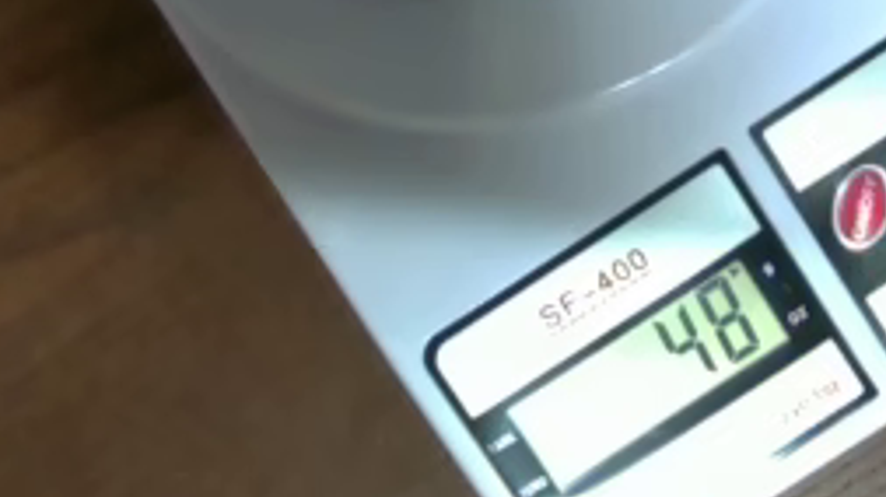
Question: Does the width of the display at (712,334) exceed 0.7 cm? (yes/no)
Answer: yes

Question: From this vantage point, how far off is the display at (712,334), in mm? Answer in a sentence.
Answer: From where the picture was taken, the display at (712,334) is about 212 mm away.

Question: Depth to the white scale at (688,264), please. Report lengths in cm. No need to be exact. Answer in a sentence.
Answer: From the lens, the white scale at (688,264) is about 21 cm away.

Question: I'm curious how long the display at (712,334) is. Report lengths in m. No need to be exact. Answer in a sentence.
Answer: Physically, the display at (712,334) is about 0.05 m in length.

